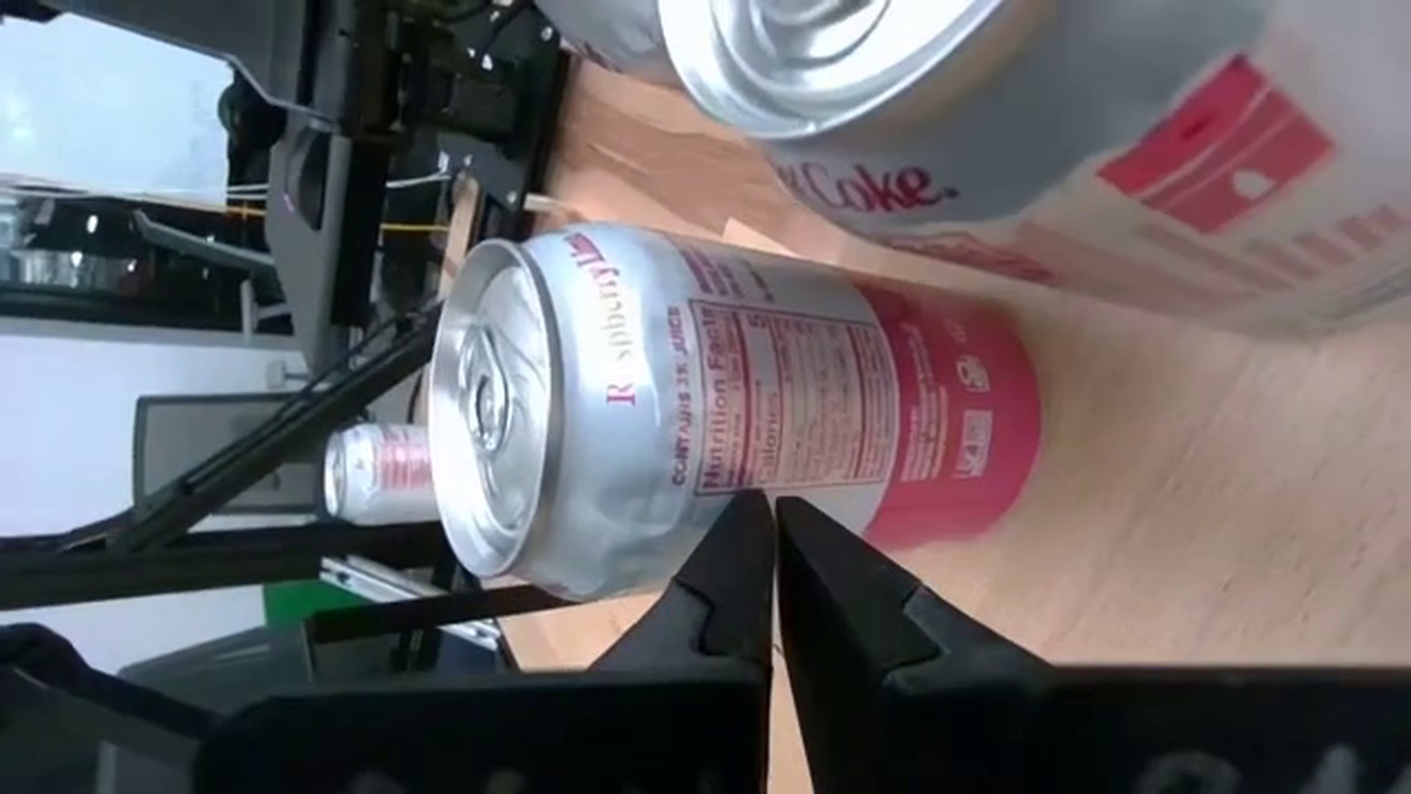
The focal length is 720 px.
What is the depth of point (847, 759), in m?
0.068
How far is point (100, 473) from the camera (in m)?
2.602
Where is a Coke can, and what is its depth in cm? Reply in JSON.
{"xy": [1118, 151], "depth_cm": 5.5}
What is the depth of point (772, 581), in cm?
7.6
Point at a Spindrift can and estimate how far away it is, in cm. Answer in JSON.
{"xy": [669, 371], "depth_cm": 11.5}
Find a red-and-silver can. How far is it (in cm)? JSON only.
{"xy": [380, 492], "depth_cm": 44.5}
